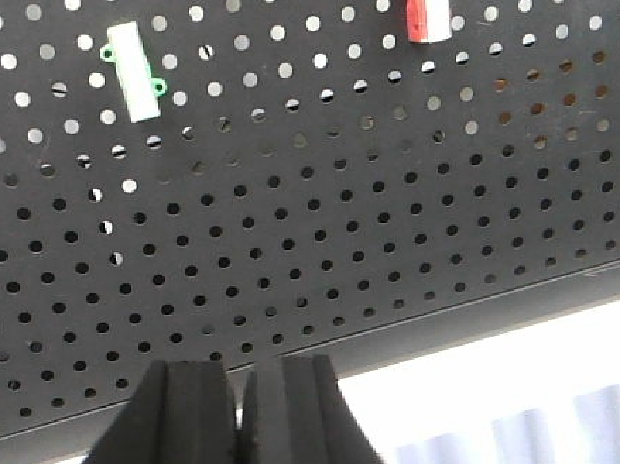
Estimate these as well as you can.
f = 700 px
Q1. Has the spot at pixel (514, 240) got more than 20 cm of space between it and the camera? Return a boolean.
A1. True

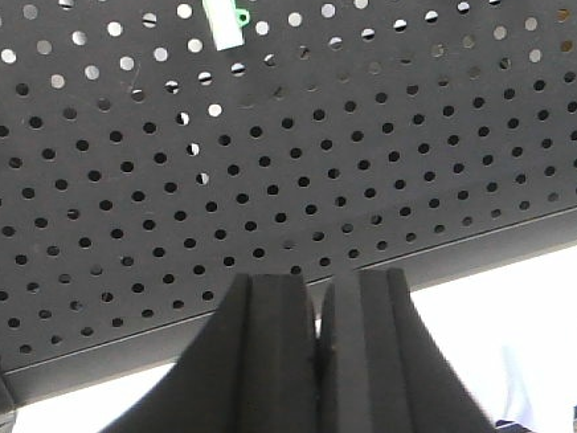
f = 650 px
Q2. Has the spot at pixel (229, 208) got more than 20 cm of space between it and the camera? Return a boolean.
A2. True

